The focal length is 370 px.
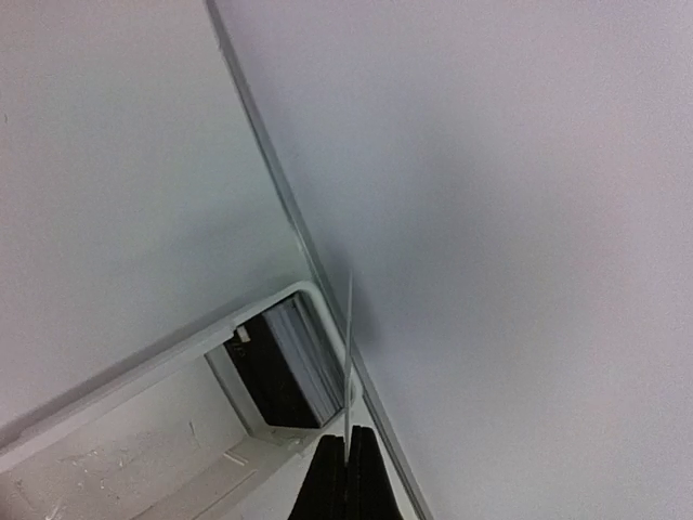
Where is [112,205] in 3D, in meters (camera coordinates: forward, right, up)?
(0.211, -0.148, 0.036)

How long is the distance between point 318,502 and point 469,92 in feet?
0.737

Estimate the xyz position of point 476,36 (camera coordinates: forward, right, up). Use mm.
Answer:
(186, 83, 136)

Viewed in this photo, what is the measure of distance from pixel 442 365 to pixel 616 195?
0.641 ft

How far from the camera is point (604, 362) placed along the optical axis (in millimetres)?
205

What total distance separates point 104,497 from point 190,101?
0.292 m

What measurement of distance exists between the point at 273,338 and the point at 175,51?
246 millimetres

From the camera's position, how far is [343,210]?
1.004 feet

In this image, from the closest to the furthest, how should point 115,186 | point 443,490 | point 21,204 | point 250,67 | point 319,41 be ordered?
point 21,204 → point 115,186 → point 319,41 → point 250,67 → point 443,490

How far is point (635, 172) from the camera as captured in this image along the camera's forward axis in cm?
15.8

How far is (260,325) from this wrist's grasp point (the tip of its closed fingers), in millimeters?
133

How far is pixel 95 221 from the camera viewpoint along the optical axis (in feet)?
0.662

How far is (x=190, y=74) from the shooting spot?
265 millimetres

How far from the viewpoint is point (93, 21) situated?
0.682 ft

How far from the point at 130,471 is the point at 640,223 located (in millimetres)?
342

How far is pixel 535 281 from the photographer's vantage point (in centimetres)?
22.3

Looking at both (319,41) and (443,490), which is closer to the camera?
(319,41)

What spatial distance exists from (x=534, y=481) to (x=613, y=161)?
28.9 centimetres

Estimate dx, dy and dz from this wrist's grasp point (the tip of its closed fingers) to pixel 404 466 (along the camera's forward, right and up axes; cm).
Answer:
(27.8, 7.4, -17.9)

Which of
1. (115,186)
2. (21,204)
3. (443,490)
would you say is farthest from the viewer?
(443,490)

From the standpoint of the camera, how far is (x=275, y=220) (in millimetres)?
301

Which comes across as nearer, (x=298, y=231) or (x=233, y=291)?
(x=233, y=291)

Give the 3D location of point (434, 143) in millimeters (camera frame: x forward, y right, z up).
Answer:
(234, 64, 78)

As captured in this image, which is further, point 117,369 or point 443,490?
point 443,490

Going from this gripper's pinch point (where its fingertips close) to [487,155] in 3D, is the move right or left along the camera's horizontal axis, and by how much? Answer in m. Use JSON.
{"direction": "right", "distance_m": 0.094}

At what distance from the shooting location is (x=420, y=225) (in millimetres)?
265

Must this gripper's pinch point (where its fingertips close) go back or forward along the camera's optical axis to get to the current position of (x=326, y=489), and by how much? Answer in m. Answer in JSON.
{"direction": "back", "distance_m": 0.027}
